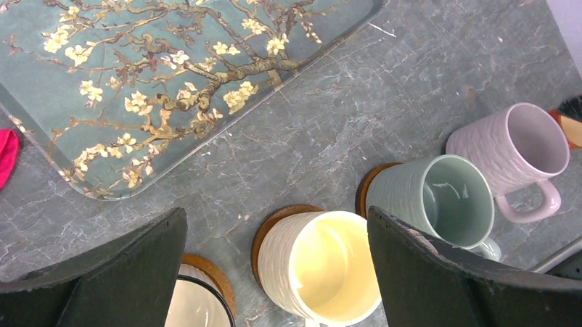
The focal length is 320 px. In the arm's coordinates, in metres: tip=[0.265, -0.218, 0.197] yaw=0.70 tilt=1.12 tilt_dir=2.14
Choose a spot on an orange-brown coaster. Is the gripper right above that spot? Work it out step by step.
Orange-brown coaster: pixel (363, 188)
Spot straight below the gripper: (228, 230)
Gap right in the image ≈ 0.151 m
Gap up in the image ≈ 0.049 m
Image right, in the arm's axes = (cos(yaw), sin(yaw)) = (cos(0.70), sin(0.70)) = (0.765, 0.644)
Image up, in the arm's axes = (-sin(yaw), cos(yaw)) = (-0.644, 0.765)
Move = gap right · image right + gap up · image up = 0.151 · (0.765, 0.644) + 0.049 · (-0.644, 0.765) = (0.084, 0.135) m
New position = tip + move = (0.265, -0.218) + (0.084, 0.135) = (0.349, -0.083) m
Distance to move = √(0.084² + 0.135²) = 0.159 m
Lined up (within 0.02 m)? 0.159 ≥ 0.02, so no
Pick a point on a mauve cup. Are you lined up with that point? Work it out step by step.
Mauve cup: pixel (533, 145)
Spot straight below the gripper: (228, 230)
Gap right in the image ≈ 0.361 m
Gap up in the image ≈ 0.103 m
Image right, in the arm's axes = (cos(yaw), sin(yaw)) = (cos(0.70), sin(0.70)) = (0.765, 0.644)
Image up, in the arm's axes = (-sin(yaw), cos(yaw)) = (-0.644, 0.765)
Move = gap right · image right + gap up · image up = 0.361 · (0.765, 0.644) + 0.103 · (-0.644, 0.765) = (0.210, 0.311) m
New position = tip + move = (0.265, -0.218) + (0.210, 0.311) = (0.475, 0.093) m
Distance to move = √(0.210² + 0.311²) = 0.375 m
Lined up (within 0.02 m)? 0.375 ≥ 0.02, so no
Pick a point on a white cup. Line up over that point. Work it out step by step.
White cup: pixel (318, 278)
Spot straight below the gripper: (228, 230)
Gap right in the image ≈ 0.094 m
Gap up in the image ≈ -0.051 m
Image right, in the arm's axes = (cos(yaw), sin(yaw)) = (cos(0.70), sin(0.70)) = (0.765, 0.644)
Image up, in the arm's axes = (-sin(yaw), cos(yaw)) = (-0.644, 0.765)
Move = gap right · image right + gap up · image up = 0.094 · (0.765, 0.644) + (-0.051) · (-0.644, 0.765) = (0.105, 0.022) m
New position = tip + move = (0.265, -0.218) + (0.105, 0.022) = (0.370, -0.196) m
Distance to move = √(0.105² + 0.022²) = 0.107 m
Lined up before the move (within 0.02 m)? 0.107 ≥ 0.02, so no
